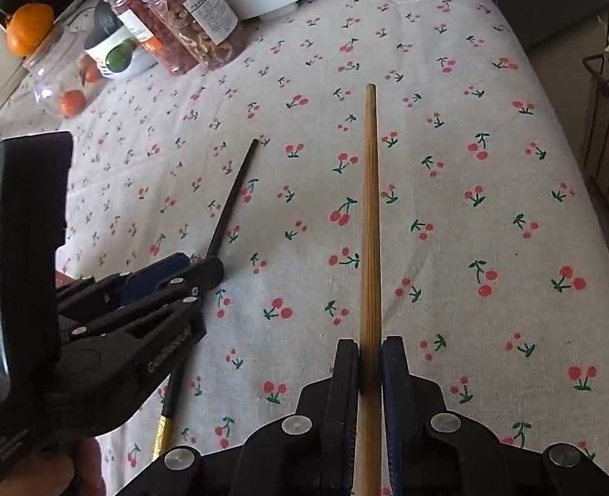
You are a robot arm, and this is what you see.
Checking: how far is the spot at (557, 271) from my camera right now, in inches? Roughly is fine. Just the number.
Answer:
6
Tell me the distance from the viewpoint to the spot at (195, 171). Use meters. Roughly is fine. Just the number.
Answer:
0.29
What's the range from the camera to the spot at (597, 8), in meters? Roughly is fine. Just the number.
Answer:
0.47
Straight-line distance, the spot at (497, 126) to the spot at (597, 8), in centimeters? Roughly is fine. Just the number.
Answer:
65
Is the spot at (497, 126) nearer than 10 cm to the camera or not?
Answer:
No.
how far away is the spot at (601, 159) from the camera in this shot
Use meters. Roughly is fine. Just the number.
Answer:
0.34
